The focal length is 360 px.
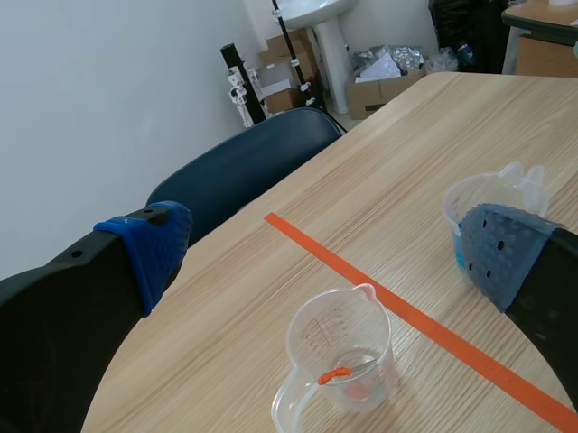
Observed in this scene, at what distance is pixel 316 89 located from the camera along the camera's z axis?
237.5 cm

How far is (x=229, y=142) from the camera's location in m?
0.738

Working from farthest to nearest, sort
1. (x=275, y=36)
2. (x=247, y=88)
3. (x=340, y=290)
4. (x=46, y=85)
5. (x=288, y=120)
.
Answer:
(x=275, y=36), (x=247, y=88), (x=46, y=85), (x=288, y=120), (x=340, y=290)

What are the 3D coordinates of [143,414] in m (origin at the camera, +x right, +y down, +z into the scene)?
(-0.173, 0.223, 0.409)

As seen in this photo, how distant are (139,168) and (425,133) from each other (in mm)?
1015

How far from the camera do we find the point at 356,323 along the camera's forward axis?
0.360m

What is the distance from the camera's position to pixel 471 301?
0.377m

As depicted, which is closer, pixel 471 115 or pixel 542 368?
pixel 542 368

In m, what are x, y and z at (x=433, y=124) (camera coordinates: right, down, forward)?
(0.263, -0.184, 0.655)

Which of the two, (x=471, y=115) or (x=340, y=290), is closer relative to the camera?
(x=340, y=290)

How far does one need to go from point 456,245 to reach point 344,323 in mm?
151

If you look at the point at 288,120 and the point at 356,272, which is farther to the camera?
the point at 288,120

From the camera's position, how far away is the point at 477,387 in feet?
1.035

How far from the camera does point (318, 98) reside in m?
2.343

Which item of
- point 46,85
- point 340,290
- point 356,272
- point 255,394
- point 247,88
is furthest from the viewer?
point 247,88

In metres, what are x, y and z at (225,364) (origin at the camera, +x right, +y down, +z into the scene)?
(-0.080, 0.170, 0.423)

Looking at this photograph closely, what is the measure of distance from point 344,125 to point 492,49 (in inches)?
37.97

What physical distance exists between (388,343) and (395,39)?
2481mm

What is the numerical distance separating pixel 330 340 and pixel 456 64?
2.262 m

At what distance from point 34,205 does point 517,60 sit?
127.4cm

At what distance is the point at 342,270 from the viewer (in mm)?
471

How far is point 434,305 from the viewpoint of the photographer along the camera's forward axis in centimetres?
38.9

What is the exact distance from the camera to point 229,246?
1.934ft
